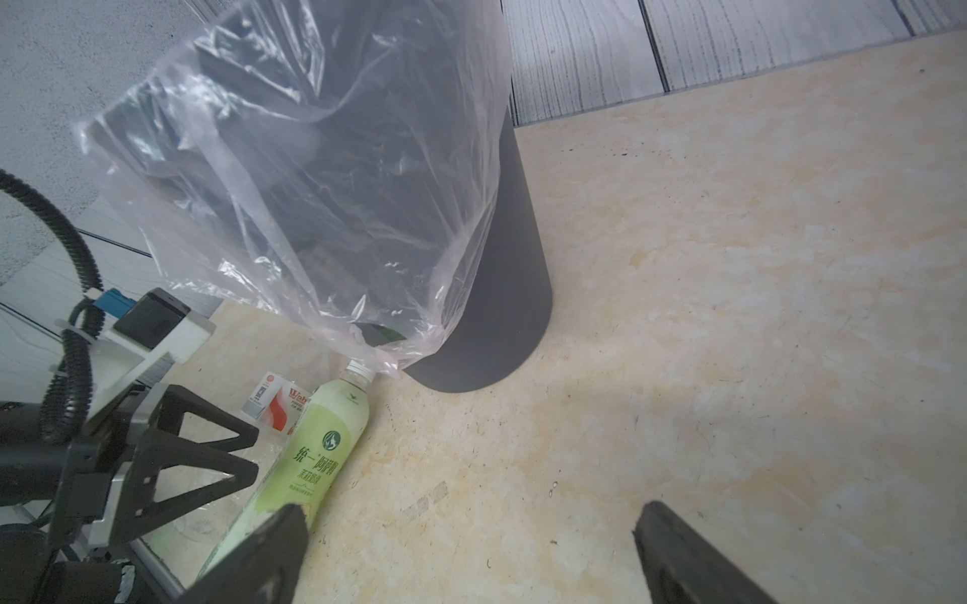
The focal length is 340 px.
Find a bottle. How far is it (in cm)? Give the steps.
Position in the image: (330, 426)
Edges: (272, 465), (323, 496)
Size in pixels = sqrt((323 - 272)^2 + (496 - 465)^2) = 60 px
Real size ≈ 5.1 cm
Distance from the camera = focal length * real size / size in pixels = 340 * 5.1 / 60 = 28.9 cm
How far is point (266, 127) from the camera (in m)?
0.115
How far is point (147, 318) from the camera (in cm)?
23.4
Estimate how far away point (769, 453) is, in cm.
21.8
